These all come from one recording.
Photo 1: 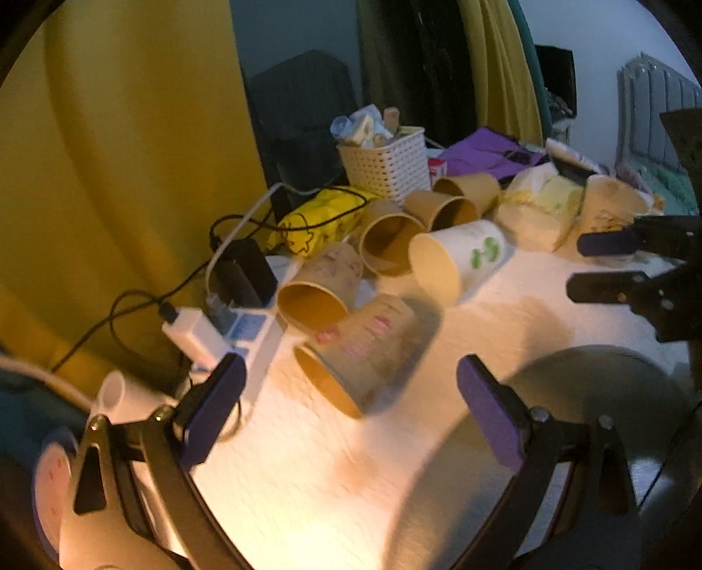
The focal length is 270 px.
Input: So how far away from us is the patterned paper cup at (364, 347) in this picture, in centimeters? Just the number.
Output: 17.1
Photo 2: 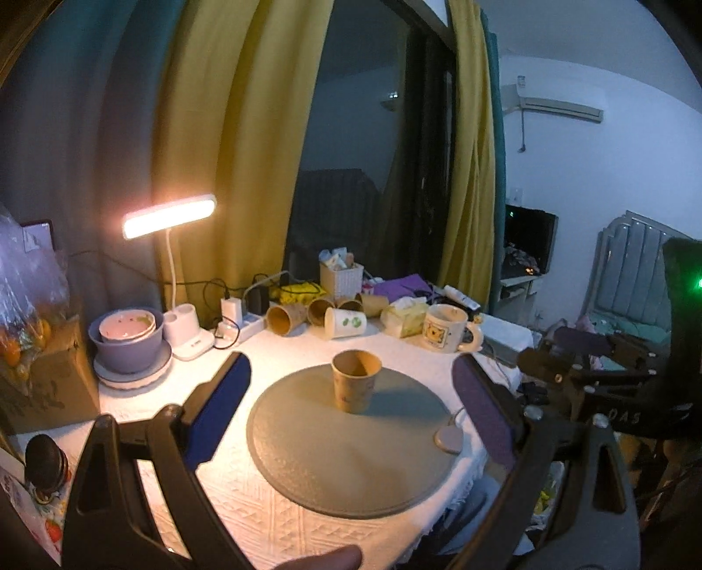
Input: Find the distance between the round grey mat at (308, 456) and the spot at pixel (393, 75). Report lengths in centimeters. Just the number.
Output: 151.3
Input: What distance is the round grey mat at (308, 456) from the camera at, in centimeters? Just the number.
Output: 29.3
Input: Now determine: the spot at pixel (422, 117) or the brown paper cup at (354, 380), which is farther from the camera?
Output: spot at pixel (422, 117)
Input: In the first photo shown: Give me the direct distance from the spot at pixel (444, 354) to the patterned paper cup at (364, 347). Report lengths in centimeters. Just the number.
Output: 8.4
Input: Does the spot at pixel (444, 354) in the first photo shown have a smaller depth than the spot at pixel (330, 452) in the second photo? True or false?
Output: true
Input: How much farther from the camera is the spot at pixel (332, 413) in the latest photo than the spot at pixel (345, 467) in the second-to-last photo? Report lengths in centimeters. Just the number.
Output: 21.4
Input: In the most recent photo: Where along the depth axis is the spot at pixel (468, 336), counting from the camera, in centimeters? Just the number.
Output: 58.4
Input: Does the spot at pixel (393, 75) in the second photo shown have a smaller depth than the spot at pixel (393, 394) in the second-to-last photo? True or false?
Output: false
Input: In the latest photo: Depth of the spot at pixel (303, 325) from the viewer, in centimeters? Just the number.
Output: 65.8
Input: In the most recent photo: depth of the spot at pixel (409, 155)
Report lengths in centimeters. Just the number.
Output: 124.1
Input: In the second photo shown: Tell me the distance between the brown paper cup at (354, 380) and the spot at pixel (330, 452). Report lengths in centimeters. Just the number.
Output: 10.6
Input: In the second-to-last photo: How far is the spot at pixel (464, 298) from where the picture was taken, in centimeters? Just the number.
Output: 24.8
